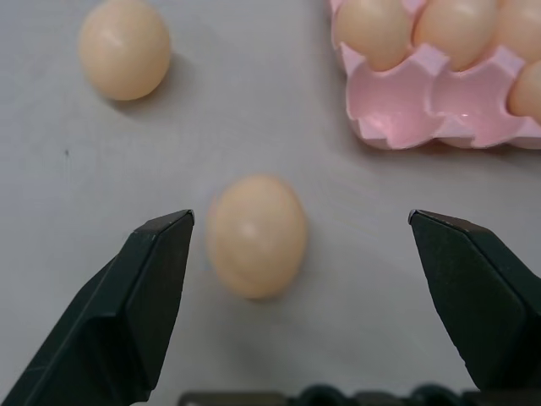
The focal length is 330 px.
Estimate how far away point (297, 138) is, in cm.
17.3
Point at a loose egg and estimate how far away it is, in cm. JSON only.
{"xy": [256, 235], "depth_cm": 11.7}
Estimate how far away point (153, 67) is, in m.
0.151
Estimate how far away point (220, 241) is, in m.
0.122
